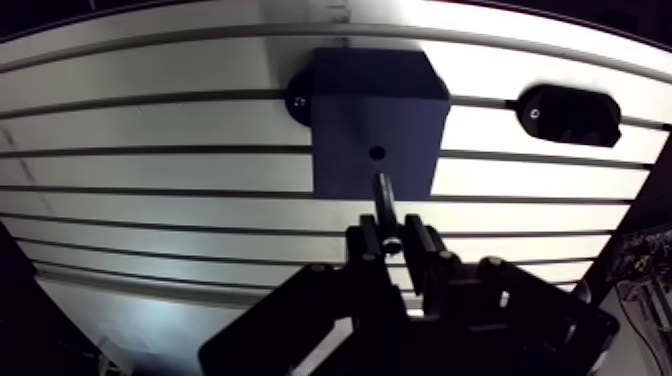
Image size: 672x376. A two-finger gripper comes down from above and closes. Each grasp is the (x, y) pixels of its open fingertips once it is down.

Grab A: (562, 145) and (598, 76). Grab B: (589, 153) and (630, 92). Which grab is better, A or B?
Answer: A

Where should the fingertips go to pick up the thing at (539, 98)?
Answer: [[575, 147], [580, 73]]

